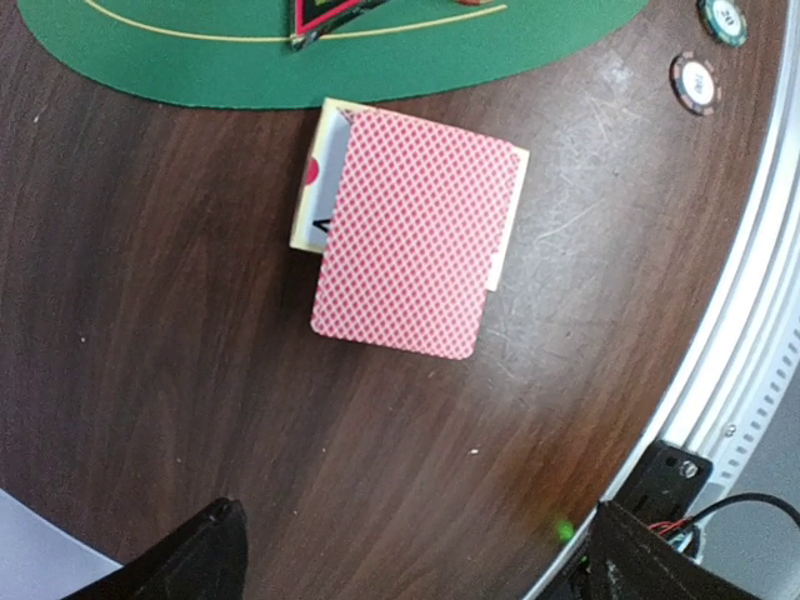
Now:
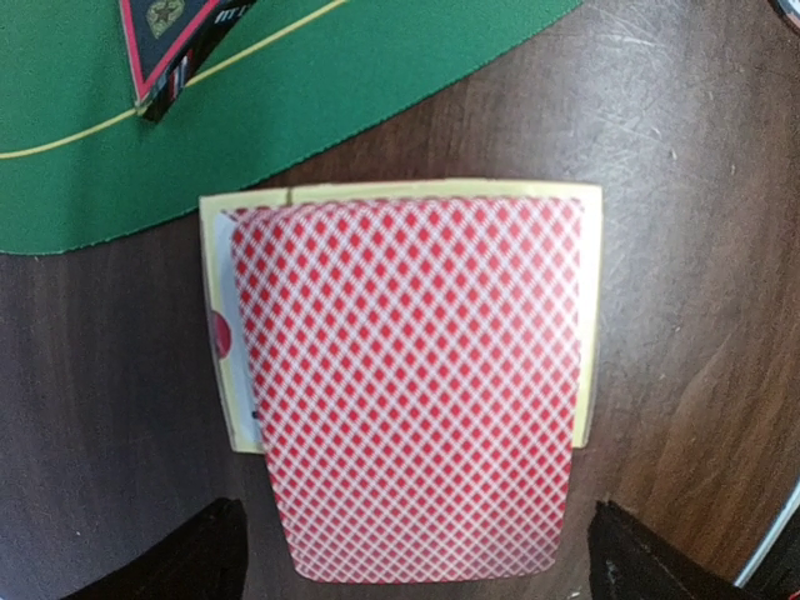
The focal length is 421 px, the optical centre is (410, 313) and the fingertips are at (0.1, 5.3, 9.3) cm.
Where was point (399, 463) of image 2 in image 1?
[392, 270]
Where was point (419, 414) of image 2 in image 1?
[410, 243]
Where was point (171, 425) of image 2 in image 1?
[228, 240]
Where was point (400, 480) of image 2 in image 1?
[390, 280]
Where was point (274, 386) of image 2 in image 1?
[338, 203]
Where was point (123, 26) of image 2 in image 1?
out of view
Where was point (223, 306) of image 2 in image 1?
[320, 156]
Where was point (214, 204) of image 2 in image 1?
[332, 103]
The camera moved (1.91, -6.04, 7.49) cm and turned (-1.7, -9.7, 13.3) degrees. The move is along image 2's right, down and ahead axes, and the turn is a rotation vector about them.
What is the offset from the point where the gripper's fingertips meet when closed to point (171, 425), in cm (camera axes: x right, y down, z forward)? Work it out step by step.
In image 1: (228, 240)
Lens distortion: too large to triangulate
Depth by eye ≈ 12.2 cm
Right of the camera ≈ -8.0 cm
Down from the camera ≈ 3.8 cm
Offset = (right, down, depth) - fingertips = (-8.0, 3.8, 12.2) - (0.1, 5.3, 9.3) = (-8.1, -1.5, 2.9) cm
Between the fingers? no
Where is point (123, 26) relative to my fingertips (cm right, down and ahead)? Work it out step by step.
In image 1: out of view, so can't triangulate
Depth by eye ≈ 8.0 cm
Right of the camera ≈ -8.1 cm
Down from the camera ≈ -8.1 cm
Offset = (right, down, depth) - fingertips = (-8.1, -8.1, 8.0) - (0.1, 5.3, 9.3) = (-8.2, -13.4, -1.3) cm
Between the fingers? no
